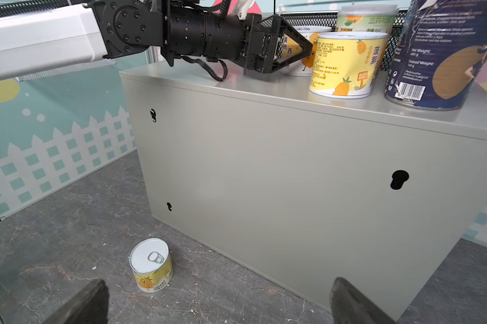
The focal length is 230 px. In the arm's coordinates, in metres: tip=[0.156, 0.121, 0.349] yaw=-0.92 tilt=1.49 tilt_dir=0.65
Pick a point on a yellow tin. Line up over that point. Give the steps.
Yellow tin: at (349, 52)
Going straight down, the gripper lands: below the image
Error right in the image ≈ 0.151 m
Error up in the image ≈ 0.221 m
Image right, in the arm's axes = (cos(yaw), sin(yaw)) = (cos(-0.92), sin(-0.92)) = (0.606, -0.796)
Image up, in the arm's axes = (-sin(yaw), cos(yaw)) = (0.796, 0.606)
Move = error right · image right + error up · image up = 0.151 · (0.606, -0.796) + 0.221 · (0.796, 0.606) = (0.267, 0.014) m
New position = tip + move = (0.156, 0.121) + (0.267, 0.014) = (0.423, 0.135) m
Length of the move = √(0.267² + 0.014²) = 0.267 m
Lined up before moving (within 0.02 m)? 0.267 ≥ 0.02, so no
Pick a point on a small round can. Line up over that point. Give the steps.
Small round can: at (151, 263)
Going straight down, the gripper lands: below the image
Error right in the image ≈ -0.128 m
Error up in the image ≈ 0.227 m
Image right, in the arm's axes = (cos(yaw), sin(yaw)) = (cos(-0.92), sin(-0.92)) = (0.606, -0.796)
Image up, in the arm's axes = (-sin(yaw), cos(yaw)) = (0.796, 0.606)
Move = error right · image right + error up · image up = -0.128 · (0.606, -0.796) + 0.227 · (0.796, 0.606) = (0.103, 0.239) m
New position = tip + move = (0.156, 0.121) + (0.103, 0.239) = (0.259, 0.360) m
Length of the move = √(0.103² + 0.239²) = 0.260 m
Lined up before moving (within 0.02 m)? 0.260 ≥ 0.02, so no
